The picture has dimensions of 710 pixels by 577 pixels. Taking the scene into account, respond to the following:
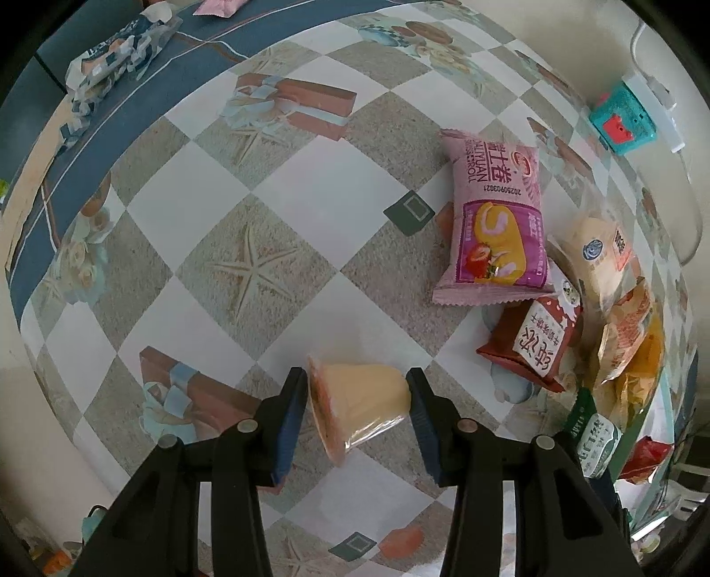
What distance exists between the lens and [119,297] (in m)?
0.115

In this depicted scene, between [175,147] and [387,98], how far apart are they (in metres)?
0.144

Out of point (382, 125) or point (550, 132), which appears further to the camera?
point (550, 132)

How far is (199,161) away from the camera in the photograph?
0.419 feet

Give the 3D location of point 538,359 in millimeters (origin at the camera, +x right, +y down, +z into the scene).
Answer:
(95, 28, 115)

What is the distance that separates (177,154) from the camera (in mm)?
126

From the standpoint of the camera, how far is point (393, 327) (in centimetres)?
13.4

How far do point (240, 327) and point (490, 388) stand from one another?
139 millimetres

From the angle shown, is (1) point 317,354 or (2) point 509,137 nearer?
(1) point 317,354

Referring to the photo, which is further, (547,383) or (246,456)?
(547,383)

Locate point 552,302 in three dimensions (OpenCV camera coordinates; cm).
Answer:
(10.8, -0.1, 12.0)

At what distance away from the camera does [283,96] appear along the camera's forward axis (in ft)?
0.451

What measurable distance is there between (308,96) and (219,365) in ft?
0.566

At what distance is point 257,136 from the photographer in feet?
0.437

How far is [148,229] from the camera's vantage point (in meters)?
0.121

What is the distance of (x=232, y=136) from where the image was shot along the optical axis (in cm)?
13.1

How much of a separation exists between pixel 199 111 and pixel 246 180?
0.080 metres

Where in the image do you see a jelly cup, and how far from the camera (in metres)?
(360,405), 0.097 metres
